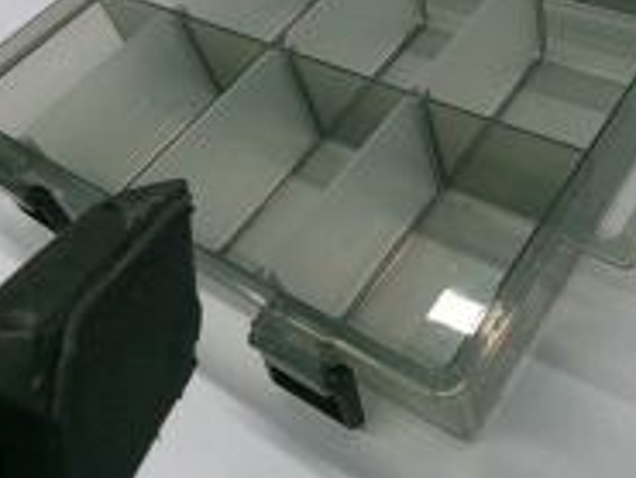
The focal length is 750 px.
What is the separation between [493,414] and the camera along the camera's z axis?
180 mm

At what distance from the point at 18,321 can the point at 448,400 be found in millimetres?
101

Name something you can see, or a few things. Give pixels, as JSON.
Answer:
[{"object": "open grey compartment box", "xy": [376, 108]}]

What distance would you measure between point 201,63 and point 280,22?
41 mm

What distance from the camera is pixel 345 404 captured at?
0.176 meters

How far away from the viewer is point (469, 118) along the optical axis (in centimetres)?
18.3

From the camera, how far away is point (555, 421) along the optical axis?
0.574 feet

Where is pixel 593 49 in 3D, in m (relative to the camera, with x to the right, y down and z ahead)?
(0.088, -0.060, 0.226)

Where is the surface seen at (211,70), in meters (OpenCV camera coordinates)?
(-0.036, -0.058, 0.259)

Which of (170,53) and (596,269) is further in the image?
(170,53)

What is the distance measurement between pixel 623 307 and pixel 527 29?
9.5 centimetres

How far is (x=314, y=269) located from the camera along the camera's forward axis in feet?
0.621

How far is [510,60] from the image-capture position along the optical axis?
0.746ft

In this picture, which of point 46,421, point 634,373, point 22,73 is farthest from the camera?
point 22,73

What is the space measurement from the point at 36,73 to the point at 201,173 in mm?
92

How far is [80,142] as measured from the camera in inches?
9.49

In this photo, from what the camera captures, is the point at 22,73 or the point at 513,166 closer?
the point at 513,166

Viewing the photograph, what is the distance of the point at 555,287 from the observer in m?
0.182
